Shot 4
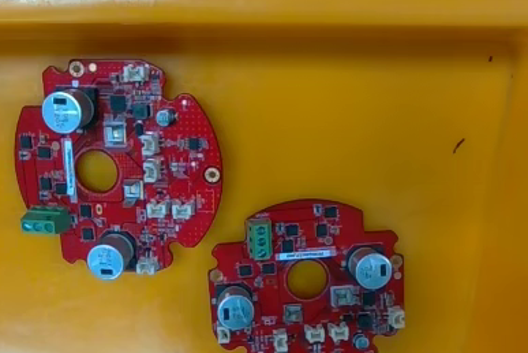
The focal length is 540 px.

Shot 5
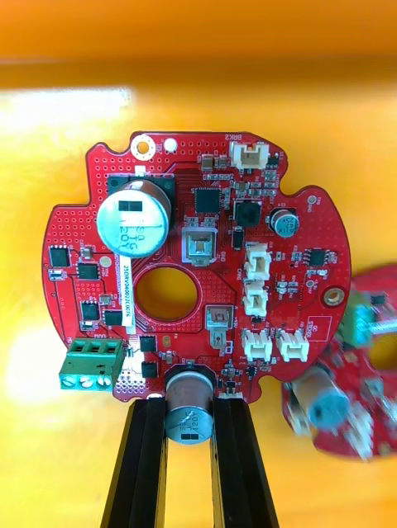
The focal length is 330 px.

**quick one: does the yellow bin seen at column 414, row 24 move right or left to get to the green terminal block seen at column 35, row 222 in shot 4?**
left

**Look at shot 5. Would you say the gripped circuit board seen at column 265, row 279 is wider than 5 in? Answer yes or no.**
no

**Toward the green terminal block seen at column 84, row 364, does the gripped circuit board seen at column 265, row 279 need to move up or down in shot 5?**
down

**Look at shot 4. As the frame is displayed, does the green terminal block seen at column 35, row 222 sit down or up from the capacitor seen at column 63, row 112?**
down

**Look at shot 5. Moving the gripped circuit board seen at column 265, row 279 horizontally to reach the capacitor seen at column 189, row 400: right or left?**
left

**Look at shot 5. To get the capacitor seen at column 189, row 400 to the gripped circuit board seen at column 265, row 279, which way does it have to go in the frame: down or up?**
up

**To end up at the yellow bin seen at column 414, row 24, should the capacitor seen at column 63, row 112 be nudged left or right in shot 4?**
right

